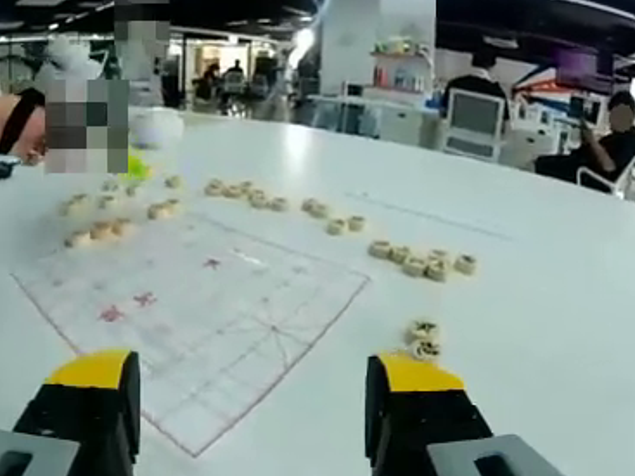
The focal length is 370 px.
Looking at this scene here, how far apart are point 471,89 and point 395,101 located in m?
1.47

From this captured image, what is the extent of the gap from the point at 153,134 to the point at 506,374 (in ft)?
2.73

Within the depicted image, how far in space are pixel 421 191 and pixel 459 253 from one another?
24.9cm

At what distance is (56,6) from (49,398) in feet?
21.16

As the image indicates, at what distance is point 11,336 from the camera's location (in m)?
0.20

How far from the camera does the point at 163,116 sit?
0.78m

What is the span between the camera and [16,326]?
0.694 ft

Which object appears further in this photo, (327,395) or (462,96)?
(462,96)

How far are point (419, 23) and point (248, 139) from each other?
3.60 meters

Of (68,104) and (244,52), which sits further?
(244,52)

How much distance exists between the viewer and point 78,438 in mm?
56

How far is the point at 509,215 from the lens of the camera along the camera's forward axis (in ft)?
1.91

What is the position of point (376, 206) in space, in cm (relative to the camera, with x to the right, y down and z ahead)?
(9.2, -4.6, 56.1)

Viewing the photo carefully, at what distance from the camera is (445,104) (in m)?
2.58

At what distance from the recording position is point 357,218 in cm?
48.1

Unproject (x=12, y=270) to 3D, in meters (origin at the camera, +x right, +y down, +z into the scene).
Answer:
(-0.299, 0.046, 0.272)

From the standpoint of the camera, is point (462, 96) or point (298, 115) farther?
point (298, 115)

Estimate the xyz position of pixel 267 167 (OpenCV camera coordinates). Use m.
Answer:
(-0.099, -0.141, 0.715)

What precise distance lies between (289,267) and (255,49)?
5445 mm

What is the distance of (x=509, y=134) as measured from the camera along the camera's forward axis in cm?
251.7

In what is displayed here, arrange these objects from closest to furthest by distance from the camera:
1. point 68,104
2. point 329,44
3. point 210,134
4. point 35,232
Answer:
point 68,104, point 35,232, point 210,134, point 329,44

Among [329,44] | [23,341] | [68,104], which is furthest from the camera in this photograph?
[329,44]

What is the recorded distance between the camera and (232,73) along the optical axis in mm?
4873
